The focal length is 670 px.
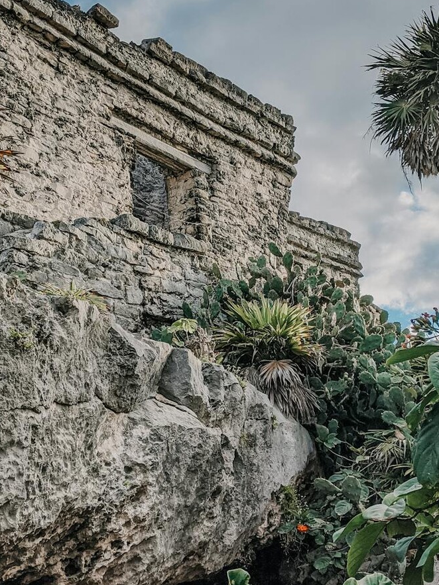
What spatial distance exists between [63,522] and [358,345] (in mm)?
3395

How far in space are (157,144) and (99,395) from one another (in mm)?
4928

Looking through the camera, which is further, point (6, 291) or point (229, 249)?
point (229, 249)

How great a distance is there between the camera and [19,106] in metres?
6.21

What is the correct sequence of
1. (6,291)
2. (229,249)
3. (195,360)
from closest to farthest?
1. (6,291)
2. (195,360)
3. (229,249)

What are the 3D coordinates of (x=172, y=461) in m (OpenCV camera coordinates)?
(-0.24, 0.88, 3.47)

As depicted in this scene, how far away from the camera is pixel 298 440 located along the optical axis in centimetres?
489

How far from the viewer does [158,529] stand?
3.42 meters

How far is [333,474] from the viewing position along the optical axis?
5006 millimetres

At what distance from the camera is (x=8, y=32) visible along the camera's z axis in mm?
6286

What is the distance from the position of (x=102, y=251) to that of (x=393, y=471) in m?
2.84

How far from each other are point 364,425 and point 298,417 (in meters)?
0.68

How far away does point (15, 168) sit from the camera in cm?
597

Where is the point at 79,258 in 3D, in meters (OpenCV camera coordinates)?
(-1.10, -0.26, 5.26)

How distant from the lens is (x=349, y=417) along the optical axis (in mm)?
5356

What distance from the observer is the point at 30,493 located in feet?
9.18

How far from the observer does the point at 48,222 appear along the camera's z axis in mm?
5705

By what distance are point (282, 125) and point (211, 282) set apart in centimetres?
341

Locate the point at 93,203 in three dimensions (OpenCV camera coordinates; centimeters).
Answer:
(-125, -88, 668)

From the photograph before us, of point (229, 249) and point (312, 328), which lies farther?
point (229, 249)

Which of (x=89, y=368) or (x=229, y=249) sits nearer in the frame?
(x=89, y=368)

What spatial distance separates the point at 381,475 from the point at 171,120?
15.5 feet

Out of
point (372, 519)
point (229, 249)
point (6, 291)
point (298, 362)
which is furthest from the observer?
point (229, 249)
